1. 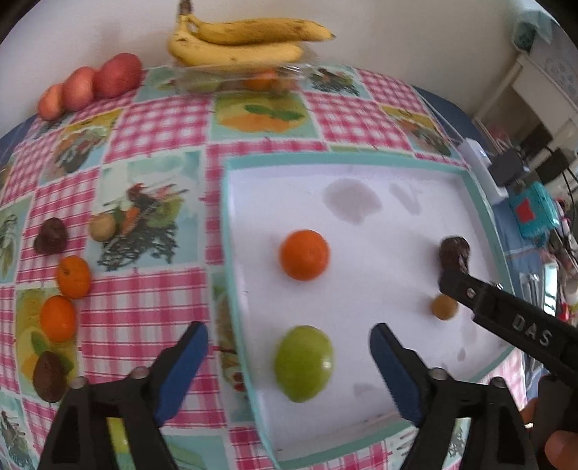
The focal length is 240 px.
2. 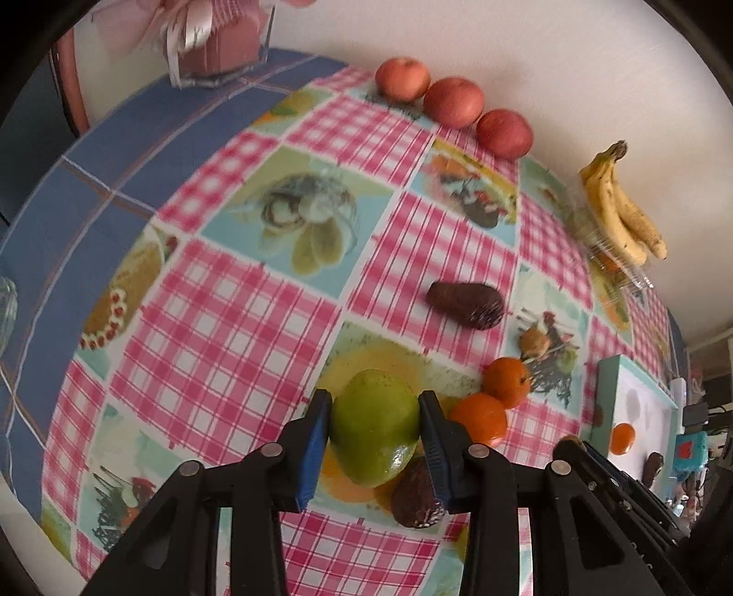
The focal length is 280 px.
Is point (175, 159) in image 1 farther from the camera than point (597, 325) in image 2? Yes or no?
no

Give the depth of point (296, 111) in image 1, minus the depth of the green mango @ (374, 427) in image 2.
17.1 centimeters

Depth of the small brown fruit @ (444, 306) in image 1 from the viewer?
roughly 16.9 centimeters

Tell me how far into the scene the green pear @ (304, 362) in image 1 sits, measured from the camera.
roughly 12.6 centimeters

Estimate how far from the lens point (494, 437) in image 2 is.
roughly 15.1 centimeters

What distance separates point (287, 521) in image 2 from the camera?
roughly 13.1 centimeters

